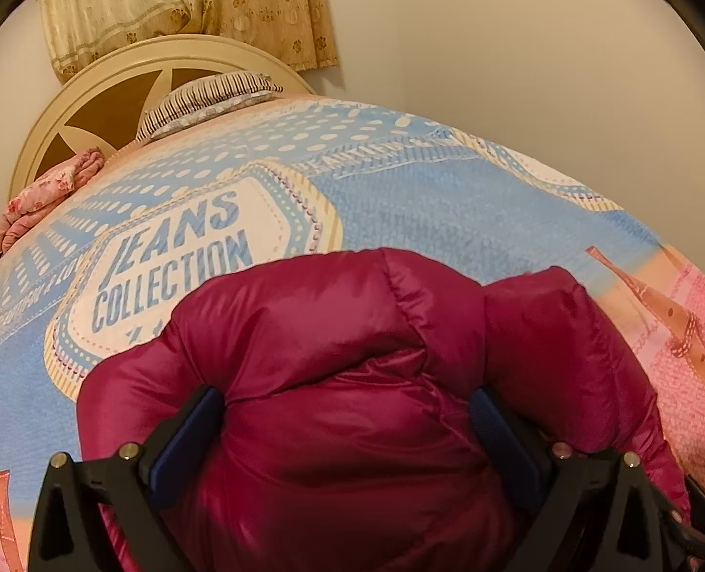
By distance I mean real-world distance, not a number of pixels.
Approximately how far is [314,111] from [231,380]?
2.384 feet

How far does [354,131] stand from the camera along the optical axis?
0.466m

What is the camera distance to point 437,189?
0.288m

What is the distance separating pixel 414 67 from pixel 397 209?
1.629m

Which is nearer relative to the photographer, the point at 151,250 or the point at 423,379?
the point at 423,379

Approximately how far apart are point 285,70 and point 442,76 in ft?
2.624

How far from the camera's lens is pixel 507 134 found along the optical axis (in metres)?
1.089

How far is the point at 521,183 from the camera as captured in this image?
1.025 ft

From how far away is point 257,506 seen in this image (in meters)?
0.064

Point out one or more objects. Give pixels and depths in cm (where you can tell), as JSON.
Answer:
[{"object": "round headboard", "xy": [111, 86]}, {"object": "bedspread", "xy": [400, 202], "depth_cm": 26.9}, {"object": "folded pink floral cloth", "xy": [44, 197]}, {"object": "striped pillow", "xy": [208, 98], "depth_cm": 89.0}]

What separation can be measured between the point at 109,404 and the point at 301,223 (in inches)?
8.15

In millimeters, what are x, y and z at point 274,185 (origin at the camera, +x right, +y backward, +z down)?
(-87, -312, -115)

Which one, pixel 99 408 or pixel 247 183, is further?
pixel 247 183

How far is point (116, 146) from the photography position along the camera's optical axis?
962mm

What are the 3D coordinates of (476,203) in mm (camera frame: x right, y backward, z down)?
(122, -267, -83)

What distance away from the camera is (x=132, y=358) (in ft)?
0.315

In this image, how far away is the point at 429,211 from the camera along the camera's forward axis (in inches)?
10.03

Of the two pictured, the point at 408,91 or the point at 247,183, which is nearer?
the point at 247,183
